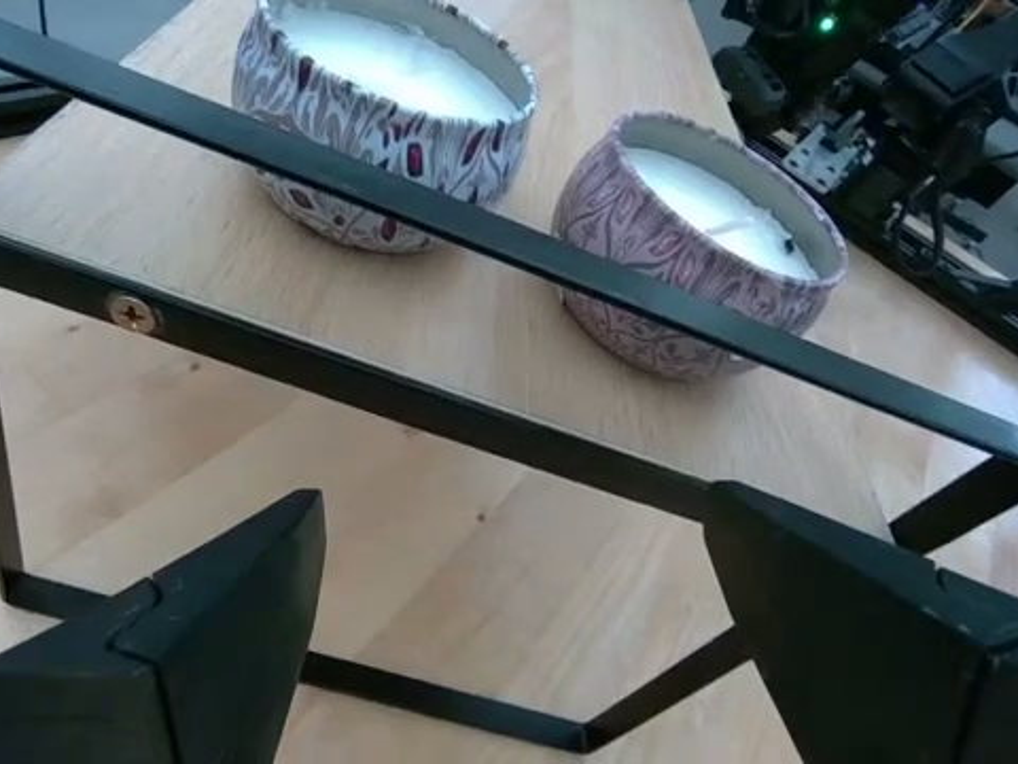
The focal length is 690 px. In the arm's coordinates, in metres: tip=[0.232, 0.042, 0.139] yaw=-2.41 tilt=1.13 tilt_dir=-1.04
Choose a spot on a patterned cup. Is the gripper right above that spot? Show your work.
Patterned cup: at (613, 219)
Spot straight below the gripper: (292, 758)
Error right in the picture ≈ 0.017 m
Error up in the picture ≈ 0.060 m
Picture right, in the arm's axes = (cos(yaw), sin(yaw)) = (cos(-2.41), sin(-2.41)) = (-0.744, -0.668)
Picture up, in the arm's axes = (-sin(yaw), cos(yaw)) = (0.668, -0.744)
Move = error right * picture right + error up * picture up = 0.017 * (-0.744, -0.668) + 0.060 * (0.668, -0.744) = (0.027, -0.056) m
New position = tip + move = (0.232, 0.042) + (0.027, -0.056) = (0.259, -0.014) m
Length of the move = sqrt(0.027^2 + (-0.056)^2) = 0.062 m
Lined up (within 0.02 m)? 0.062 >= 0.02, so no
